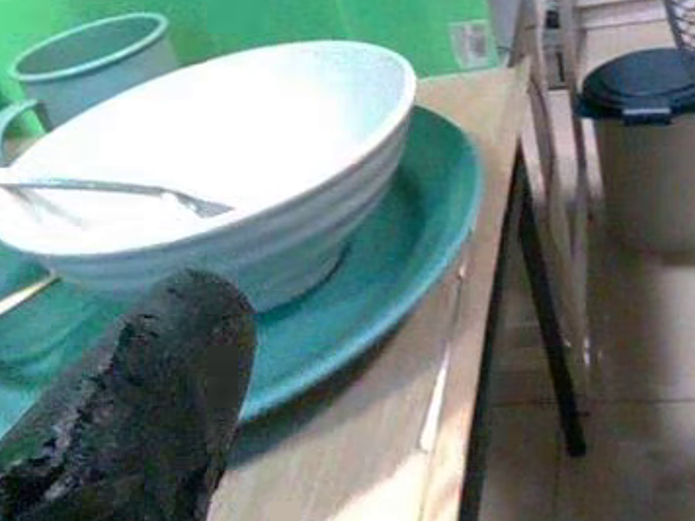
[INFO] distance camera to point 241,332: 3.9 inches
[INFO] point 321,426 compared to point 377,518, nearer: point 377,518
[INFO] point 186,235 depth beyond point 184,430: 6.0 inches
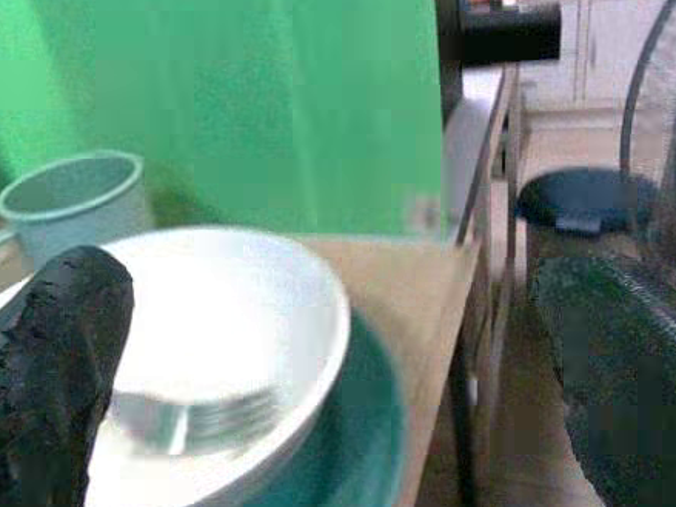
[INFO] distance camera to point 48,436: 2.6 inches
[INFO] point 222,319 compared to point 328,350, nearer: point 328,350
[INFO] point 237,219 depth beyond point 294,3: 3.5 inches
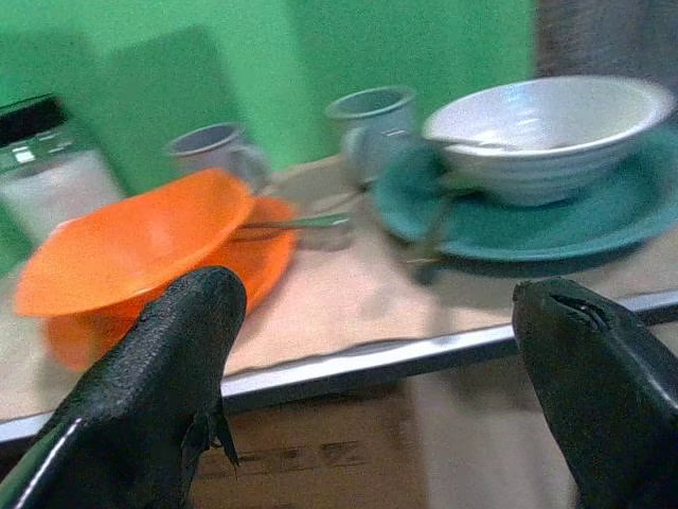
[INFO] distance camera to point 624,234: 9.7 inches
[INFO] point 553,179 compared to point 217,31, nearer: point 553,179
[INFO] point 303,33 depth beyond point 572,462: 14.9 inches
